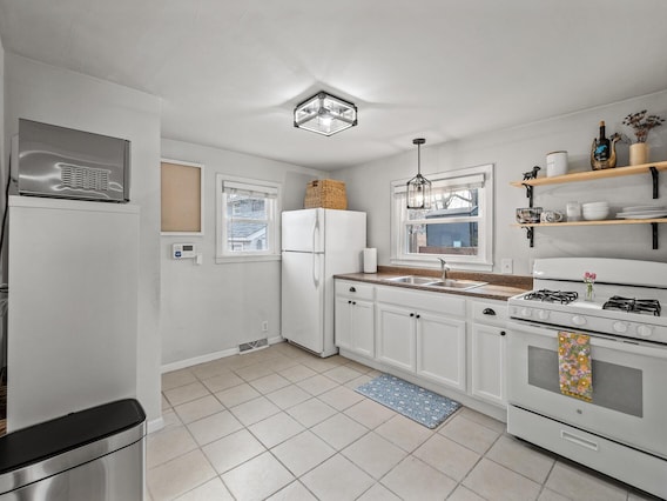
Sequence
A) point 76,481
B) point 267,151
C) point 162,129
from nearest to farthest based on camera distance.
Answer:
point 76,481 → point 162,129 → point 267,151

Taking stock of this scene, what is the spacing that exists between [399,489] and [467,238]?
2.37 metres

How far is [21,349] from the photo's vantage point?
54.8 inches

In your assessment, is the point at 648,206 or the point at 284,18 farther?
the point at 648,206

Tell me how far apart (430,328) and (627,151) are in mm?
1964

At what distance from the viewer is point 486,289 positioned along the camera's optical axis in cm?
281

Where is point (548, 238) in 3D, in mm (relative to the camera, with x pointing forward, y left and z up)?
(2778, -1790, 103)

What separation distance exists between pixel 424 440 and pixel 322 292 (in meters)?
1.85

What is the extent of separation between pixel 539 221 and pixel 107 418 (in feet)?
10.2

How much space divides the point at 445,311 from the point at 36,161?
2.74 metres

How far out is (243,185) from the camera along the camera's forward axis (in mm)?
3924

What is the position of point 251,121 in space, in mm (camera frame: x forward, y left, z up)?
(2845, 695, 1095)

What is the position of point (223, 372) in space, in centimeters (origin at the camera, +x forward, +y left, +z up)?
(338, 111, -123)

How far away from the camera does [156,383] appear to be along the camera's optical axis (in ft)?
7.80

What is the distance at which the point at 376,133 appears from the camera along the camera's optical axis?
124 inches

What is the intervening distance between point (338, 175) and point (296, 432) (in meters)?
3.31

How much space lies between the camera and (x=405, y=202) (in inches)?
154

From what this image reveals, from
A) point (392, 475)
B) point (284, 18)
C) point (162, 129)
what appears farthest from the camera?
point (162, 129)

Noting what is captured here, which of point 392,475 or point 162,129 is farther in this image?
point 162,129

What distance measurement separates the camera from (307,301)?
153 inches

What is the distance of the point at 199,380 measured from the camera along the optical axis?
3.20m

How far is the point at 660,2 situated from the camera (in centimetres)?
144

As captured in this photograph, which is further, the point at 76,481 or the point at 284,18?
the point at 284,18
